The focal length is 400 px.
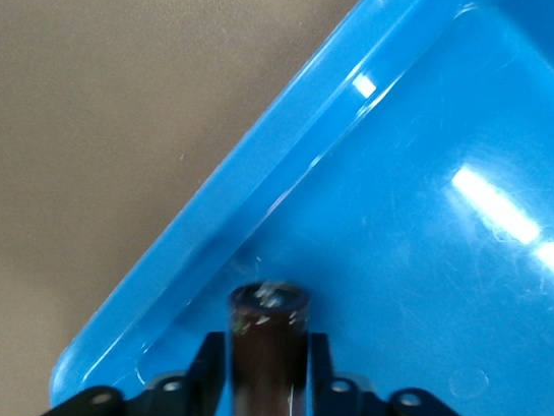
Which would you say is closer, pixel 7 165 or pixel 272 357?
pixel 272 357

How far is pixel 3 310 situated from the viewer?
0.631 feet

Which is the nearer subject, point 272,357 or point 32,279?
point 272,357

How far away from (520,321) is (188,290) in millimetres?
136

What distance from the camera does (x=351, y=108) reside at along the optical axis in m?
0.141

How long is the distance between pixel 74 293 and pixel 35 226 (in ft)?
0.116

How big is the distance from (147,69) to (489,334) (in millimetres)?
176

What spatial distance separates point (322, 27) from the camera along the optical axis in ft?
0.481

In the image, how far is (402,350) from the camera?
0.164m

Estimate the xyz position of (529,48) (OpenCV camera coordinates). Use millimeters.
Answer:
(89, -56, 136)

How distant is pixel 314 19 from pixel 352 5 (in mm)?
14

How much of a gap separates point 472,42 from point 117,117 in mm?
139

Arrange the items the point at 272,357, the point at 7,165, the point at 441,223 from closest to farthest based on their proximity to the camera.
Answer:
1. the point at 272,357
2. the point at 441,223
3. the point at 7,165

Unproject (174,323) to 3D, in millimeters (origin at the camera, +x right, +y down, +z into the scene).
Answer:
(-46, 52, 175)

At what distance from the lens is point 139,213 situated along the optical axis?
172 mm

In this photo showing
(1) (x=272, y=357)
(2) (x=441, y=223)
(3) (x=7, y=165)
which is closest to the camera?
(1) (x=272, y=357)

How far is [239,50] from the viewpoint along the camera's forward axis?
153mm

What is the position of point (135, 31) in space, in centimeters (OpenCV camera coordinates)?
(-5.5, -6.9, 15.8)

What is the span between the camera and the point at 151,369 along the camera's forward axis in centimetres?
18.1

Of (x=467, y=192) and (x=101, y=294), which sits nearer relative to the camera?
(x=467, y=192)

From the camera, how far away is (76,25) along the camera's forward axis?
16.1cm

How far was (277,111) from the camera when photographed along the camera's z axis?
123mm

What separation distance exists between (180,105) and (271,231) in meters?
0.063
